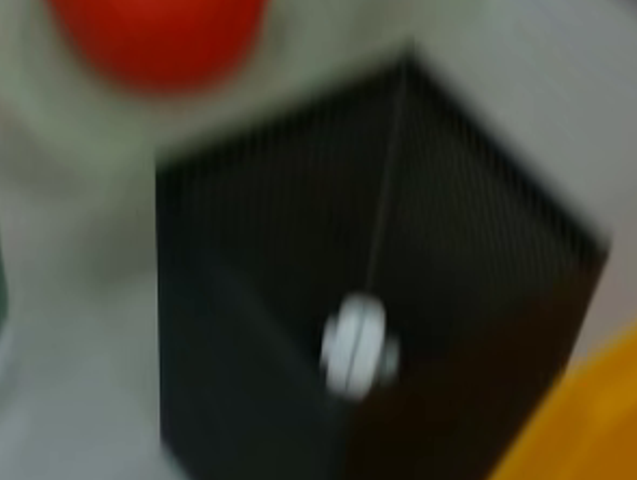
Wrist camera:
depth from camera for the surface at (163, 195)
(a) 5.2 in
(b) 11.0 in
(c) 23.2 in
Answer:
b
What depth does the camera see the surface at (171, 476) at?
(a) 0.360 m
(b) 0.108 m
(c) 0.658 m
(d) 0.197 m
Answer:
a
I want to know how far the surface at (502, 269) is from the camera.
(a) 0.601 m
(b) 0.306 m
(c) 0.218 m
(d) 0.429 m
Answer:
b
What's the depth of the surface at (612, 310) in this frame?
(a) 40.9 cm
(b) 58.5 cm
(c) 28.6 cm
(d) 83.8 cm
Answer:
a
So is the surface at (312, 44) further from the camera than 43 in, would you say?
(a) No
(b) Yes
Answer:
a
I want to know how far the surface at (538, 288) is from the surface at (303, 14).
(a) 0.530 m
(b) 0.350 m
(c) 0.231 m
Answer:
c
